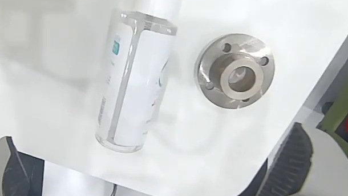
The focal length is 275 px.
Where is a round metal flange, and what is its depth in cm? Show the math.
Position in the image: (233, 70)
Endpoints: (202, 93), (269, 48)
Apparent size = √((269 − 202)² + (93 − 48)²) = 81 px
True size ≈ 5.8 cm
Depth = focal length × true size / apparent size = 275 × 5.8 / 81 = 19.7 cm
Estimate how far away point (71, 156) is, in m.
0.256
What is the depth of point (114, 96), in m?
0.190
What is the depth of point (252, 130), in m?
0.231
